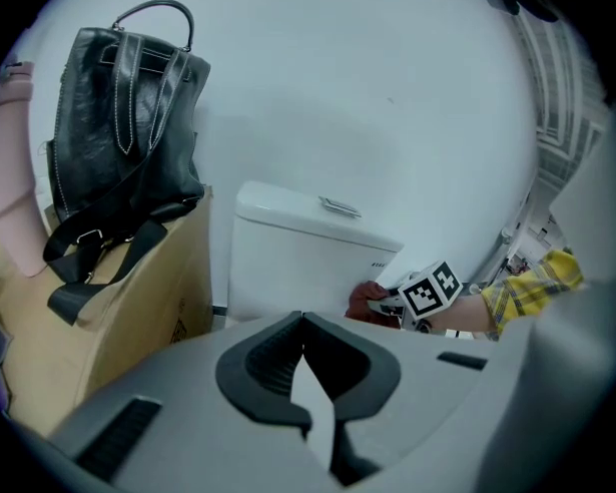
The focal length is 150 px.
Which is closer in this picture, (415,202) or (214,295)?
(415,202)

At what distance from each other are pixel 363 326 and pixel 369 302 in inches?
11.32

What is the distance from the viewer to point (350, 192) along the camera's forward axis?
0.44 metres

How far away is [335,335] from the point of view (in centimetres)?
7.6

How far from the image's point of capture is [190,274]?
303 mm

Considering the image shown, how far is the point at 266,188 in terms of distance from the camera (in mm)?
264

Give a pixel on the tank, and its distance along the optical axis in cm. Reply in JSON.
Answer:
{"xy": [304, 256], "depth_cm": 26.6}

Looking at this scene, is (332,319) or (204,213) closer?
(332,319)

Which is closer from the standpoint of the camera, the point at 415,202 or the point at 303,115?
the point at 303,115

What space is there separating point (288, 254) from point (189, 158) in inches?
10.54

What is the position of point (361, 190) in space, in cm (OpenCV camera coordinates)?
(16.6, -17.2, 44.0)

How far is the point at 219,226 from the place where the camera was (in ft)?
1.35

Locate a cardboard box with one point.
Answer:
(114, 316)

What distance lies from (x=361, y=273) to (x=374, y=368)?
298mm

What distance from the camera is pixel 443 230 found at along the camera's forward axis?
65.7 centimetres

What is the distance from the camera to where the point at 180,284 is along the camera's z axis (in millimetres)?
249

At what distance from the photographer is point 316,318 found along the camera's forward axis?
0.10 m

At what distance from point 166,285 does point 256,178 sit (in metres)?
0.31

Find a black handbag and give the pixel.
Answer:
(122, 136)

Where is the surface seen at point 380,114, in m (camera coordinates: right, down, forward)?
(0.204, -0.362, 0.312)
